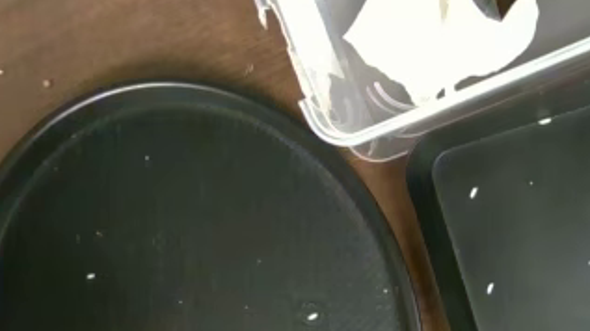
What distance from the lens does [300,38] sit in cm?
31.8

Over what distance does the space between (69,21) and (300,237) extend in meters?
0.25

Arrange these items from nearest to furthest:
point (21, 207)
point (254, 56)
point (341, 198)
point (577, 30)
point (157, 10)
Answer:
point (577, 30) → point (341, 198) → point (254, 56) → point (157, 10) → point (21, 207)

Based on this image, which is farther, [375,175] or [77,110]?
[77,110]

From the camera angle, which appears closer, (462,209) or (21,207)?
(462,209)

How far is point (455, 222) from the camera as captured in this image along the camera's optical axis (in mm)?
360

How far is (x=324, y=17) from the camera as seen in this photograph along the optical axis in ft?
1.25

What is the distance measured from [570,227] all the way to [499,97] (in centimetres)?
8.5

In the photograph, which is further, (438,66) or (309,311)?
(309,311)

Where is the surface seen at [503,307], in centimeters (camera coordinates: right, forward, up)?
(12.3, 34.8, -8.4)

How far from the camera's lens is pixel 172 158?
43.0cm

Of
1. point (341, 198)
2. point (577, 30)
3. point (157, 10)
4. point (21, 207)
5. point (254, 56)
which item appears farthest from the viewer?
point (21, 207)

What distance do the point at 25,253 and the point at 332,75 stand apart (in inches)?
11.38

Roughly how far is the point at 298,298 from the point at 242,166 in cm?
9.5

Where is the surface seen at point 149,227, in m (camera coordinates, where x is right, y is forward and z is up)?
(-0.102, 0.435, -0.045)

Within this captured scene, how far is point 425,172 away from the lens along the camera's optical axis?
0.36m

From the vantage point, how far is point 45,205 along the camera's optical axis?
1.537ft

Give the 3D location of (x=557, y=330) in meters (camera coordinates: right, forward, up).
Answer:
(0.151, 0.337, -0.095)

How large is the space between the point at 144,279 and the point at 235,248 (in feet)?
0.25

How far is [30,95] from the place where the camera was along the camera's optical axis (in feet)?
1.58

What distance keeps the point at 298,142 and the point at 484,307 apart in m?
0.15

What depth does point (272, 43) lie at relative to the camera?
410mm

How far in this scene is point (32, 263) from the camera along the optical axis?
18.57 inches
